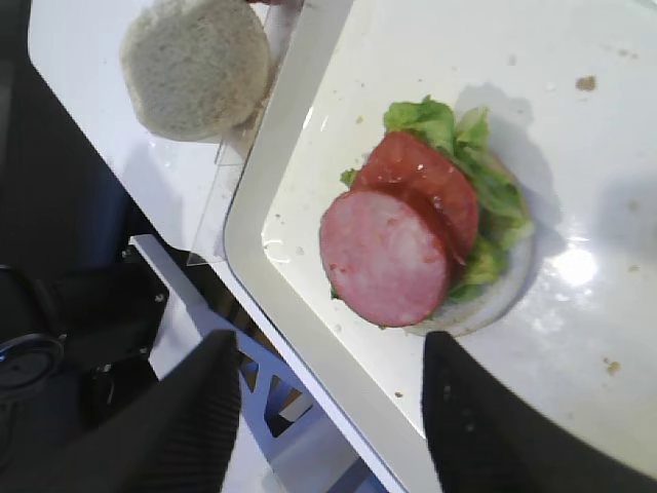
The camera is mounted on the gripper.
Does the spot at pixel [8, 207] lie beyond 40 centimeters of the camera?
Yes
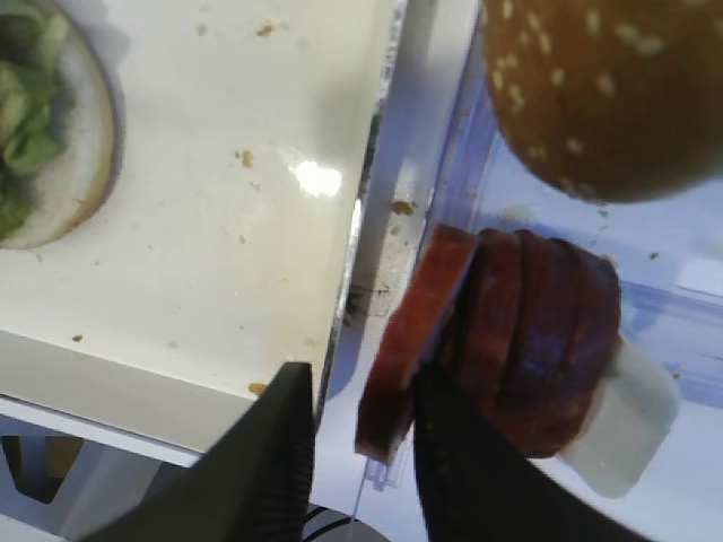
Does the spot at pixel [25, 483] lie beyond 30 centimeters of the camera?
Yes
